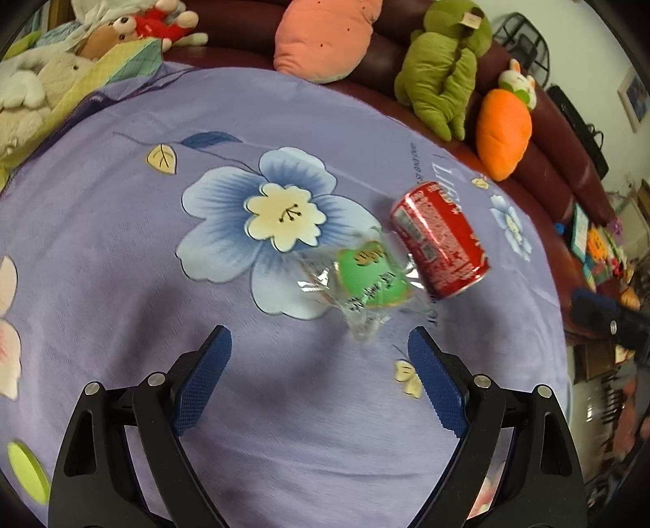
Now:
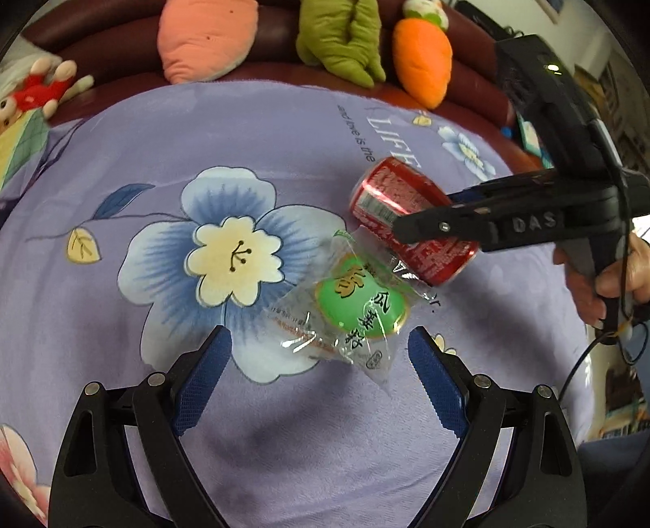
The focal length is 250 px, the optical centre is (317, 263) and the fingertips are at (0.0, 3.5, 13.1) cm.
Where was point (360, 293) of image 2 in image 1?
[373, 267]
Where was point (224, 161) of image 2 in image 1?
[303, 147]
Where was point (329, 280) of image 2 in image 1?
[352, 250]
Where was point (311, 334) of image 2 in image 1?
[323, 284]
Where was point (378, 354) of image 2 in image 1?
[369, 322]
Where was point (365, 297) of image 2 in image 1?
[376, 272]
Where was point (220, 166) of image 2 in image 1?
[299, 149]
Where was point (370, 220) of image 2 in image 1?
[402, 230]
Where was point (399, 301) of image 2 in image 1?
[402, 286]
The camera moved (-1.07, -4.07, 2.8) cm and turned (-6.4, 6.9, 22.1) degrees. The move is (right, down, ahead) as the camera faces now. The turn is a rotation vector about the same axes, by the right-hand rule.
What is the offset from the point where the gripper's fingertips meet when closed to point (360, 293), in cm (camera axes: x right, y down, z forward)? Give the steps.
Same point in image 1: (373, 267)
Lens distortion: small
With the camera's turn undone = (373, 267) rotated by (6.4, -6.9, -22.1) degrees = (335, 224)
Disparity in y = 224 − 293 = -69 px
Pixels from centre = 224 − 263 = -39 px
Depth = (focal length × move down − pixels from centre × move ahead) / disparity = (250 × (-4.07) − (-39) × 2.8) / (-69) = (-1017.5 − (-109.2)) / (-69) = -908.3 / (-69) = 13.2 cm
Right of the camera = (x − centre x) × depth / focal length = (360 − 317) × 13.2 / 250 = 2.3 cm
Down from the camera = (y − centre y) × depth / focal length = (293 − 263) × 13.2 / 250 = 1.6 cm
From the fingertips = (right, down, depth) − fingertips = (2.3, 1.6, 13.2) − (0.0, 3.5, 13.1) = (2.3, -1.9, 0.1) cm
Between the fingers? maybe
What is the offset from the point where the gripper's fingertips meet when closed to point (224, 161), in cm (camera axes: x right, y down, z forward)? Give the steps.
Same point in image 1: (303, 147)
Lens distortion: large, but it has little effect on this depth
With the camera's turn undone = (303, 147) rotated by (6.4, -6.9, -22.1) degrees = (219, 130)
Disparity in y = 130 − 161 = -31 px
Pixels from centre = 130 − 263 = -133 px
Depth = (focal length × move down − pixels from centre × move ahead) / disparity = (250 × (-4.07) − (-133) × 2.8) / (-31) = (-1017.5 − (-372.4)) / (-31) = -645.1 / (-31) = 20.8 cm
Right of the camera ≈ -8.7 cm
Down from the camera ≈ -9.6 cm
From the fingertips = (right, down, depth) − fingertips = (-8.7, -9.6, 20.8) − (0.0, 3.5, 13.1) = (-8.7, -13.1, 7.7) cm
Between the fingers? no
